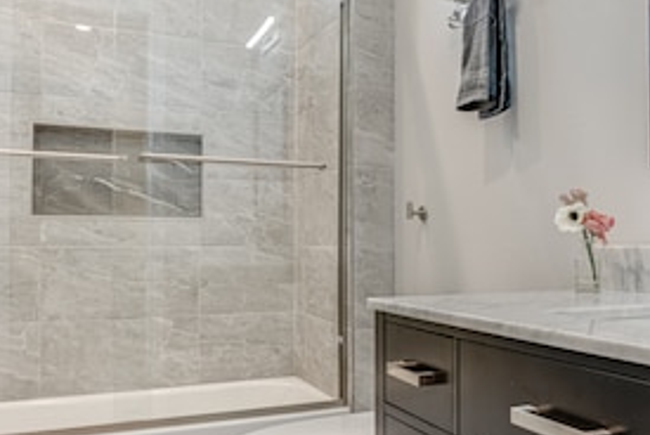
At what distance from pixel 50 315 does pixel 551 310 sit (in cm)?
253

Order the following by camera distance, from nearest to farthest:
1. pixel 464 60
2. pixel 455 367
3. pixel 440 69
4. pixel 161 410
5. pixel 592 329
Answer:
pixel 592 329
pixel 455 367
pixel 464 60
pixel 440 69
pixel 161 410

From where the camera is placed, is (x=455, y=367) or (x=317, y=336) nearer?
(x=455, y=367)

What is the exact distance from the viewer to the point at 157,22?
3.31 metres

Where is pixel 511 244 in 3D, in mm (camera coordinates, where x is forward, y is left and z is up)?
(1974, -541, -79)

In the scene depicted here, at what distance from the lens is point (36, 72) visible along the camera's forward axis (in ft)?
10.6

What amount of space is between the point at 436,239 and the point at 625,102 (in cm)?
104

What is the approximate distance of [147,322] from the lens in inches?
128

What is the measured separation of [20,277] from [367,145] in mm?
1525

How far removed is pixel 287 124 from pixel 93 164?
813 mm

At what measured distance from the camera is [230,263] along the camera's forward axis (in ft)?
11.1

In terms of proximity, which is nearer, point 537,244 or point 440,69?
point 537,244

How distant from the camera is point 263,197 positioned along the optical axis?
3.37m

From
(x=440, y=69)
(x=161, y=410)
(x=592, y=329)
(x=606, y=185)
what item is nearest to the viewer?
(x=592, y=329)

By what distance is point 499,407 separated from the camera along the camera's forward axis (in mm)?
993

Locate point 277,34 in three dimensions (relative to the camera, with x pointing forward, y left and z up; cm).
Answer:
(337, 19, 83)

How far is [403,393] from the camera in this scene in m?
1.33

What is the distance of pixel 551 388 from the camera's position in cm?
88

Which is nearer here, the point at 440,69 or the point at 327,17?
the point at 440,69

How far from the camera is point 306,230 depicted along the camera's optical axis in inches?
128

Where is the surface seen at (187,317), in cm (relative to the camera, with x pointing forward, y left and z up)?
(330, 57, -45)

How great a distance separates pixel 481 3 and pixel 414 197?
2.79 ft

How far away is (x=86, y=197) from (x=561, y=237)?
2.16 meters
